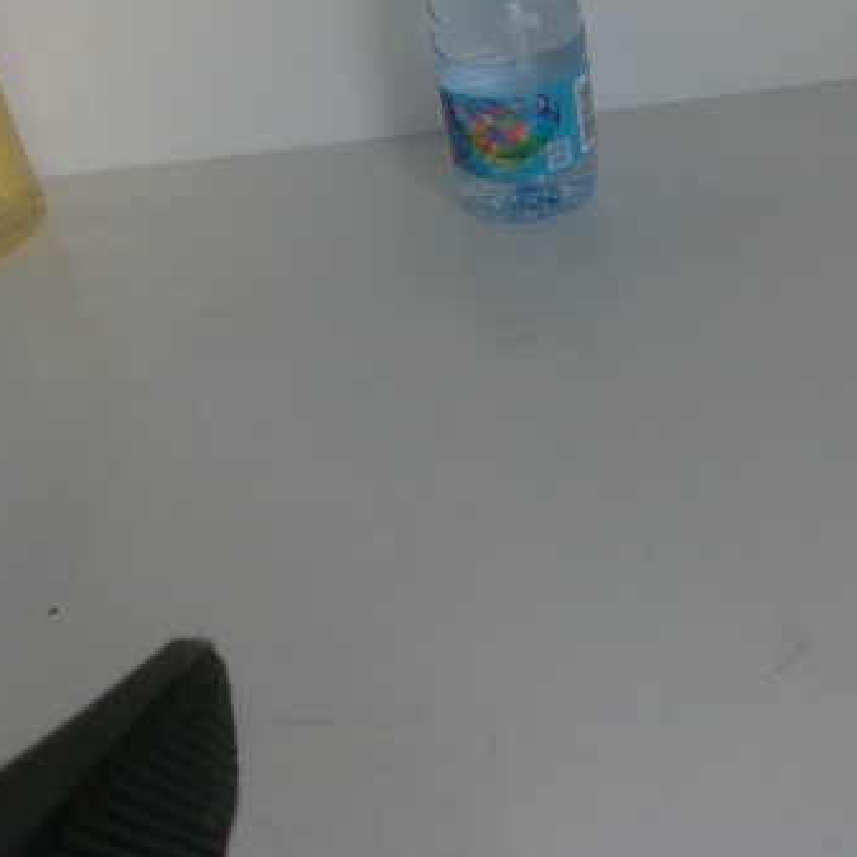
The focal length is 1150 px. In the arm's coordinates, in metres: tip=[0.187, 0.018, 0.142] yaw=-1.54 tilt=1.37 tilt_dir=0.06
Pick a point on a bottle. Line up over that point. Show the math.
Bottle: pixel (507, 19)
Spot straight below the gripper: below the image
Offset right in the image ≈ -0.015 m
Offset up in the image ≈ 0.398 m
Image right, in the arm's axes = (cos(yaw), sin(yaw)) = (cos(-1.54), sin(-1.54)) = (0.031, -1.000)
Image up, in the arm's axes = (-sin(yaw), cos(yaw)) = (1.000, 0.031)
Move = offset right × image right + offset up × image up = -0.015 × (0.031, -1.000) + 0.398 × (1.000, 0.031) = (0.398, 0.027) m
Goal = tip + move = (0.187, 0.018) + (0.398, 0.027) = (0.585, 0.045) m
Length of the move = √(0.398² + 0.027²) = 0.399 m
Lined up to begin with (within 0.02 m)? 0.399 ≥ 0.02, so no
